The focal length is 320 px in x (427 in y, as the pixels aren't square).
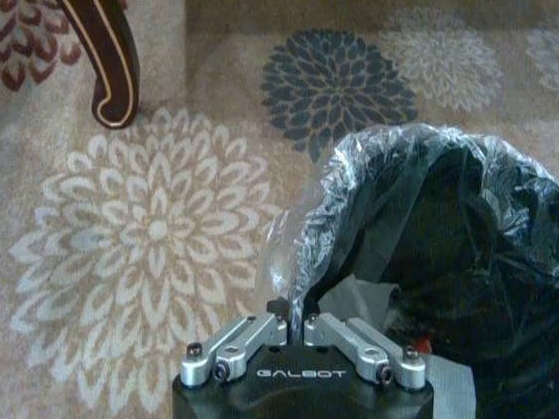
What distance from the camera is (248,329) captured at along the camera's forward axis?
0.151m

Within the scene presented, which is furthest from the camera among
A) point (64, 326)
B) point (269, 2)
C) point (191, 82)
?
point (269, 2)

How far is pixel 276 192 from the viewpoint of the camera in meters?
0.621

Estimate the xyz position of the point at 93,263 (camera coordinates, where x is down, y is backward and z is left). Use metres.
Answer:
(0.066, -0.520, 0.305)

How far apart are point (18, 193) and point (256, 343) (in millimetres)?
612

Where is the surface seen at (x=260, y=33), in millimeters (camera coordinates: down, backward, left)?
(-339, -812, 50)

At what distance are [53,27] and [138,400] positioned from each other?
67.5 cm

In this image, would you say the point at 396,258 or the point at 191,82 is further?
the point at 191,82

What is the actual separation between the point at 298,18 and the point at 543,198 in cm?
76.5

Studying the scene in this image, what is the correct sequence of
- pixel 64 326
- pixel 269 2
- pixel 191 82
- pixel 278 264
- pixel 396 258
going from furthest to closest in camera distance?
pixel 269 2 > pixel 191 82 > pixel 64 326 > pixel 396 258 > pixel 278 264

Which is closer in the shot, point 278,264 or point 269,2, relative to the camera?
point 278,264

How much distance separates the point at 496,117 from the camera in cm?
78.5

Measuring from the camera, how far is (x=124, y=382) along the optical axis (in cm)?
45.7

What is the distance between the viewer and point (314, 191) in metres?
0.197

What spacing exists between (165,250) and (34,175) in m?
0.268

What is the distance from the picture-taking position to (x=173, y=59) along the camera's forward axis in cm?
73.5

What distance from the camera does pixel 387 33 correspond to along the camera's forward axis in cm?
87.8

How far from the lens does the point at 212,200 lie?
597 mm

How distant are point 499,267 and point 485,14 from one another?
100.1 centimetres

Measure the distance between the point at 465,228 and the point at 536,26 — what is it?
1.078 meters

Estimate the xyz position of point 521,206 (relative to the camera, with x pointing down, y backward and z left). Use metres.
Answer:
(-0.002, -0.211, -0.158)

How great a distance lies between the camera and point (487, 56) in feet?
2.900

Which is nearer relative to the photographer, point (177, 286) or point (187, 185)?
point (177, 286)
